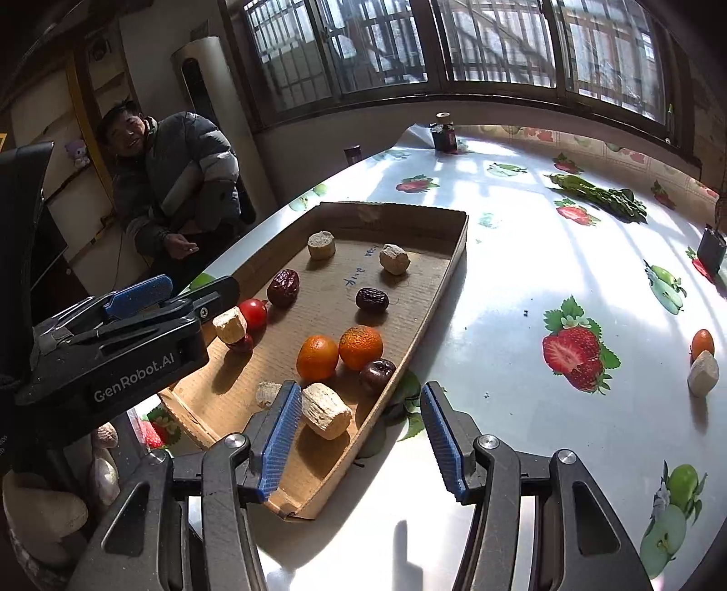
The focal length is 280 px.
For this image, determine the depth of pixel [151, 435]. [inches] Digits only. 7
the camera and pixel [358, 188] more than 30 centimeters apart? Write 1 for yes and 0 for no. 1
